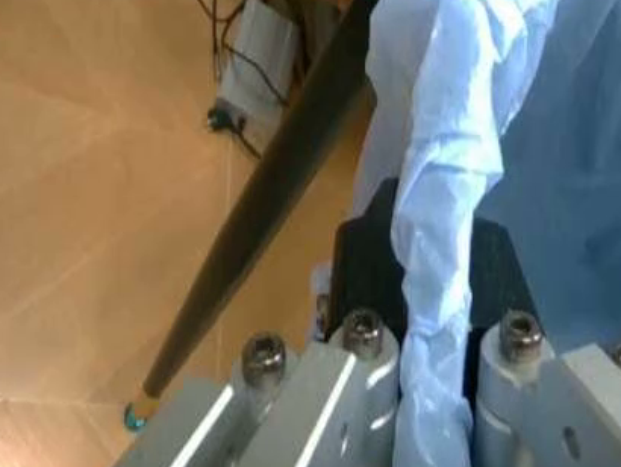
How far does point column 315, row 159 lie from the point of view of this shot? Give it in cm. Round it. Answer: 43 cm
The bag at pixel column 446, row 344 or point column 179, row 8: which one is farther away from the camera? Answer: Point column 179, row 8
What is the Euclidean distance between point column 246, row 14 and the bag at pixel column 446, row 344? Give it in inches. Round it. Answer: 45 in
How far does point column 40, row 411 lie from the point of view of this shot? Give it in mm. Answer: 777 mm
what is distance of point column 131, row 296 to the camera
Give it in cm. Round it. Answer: 88 cm
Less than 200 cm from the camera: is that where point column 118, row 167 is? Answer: Yes
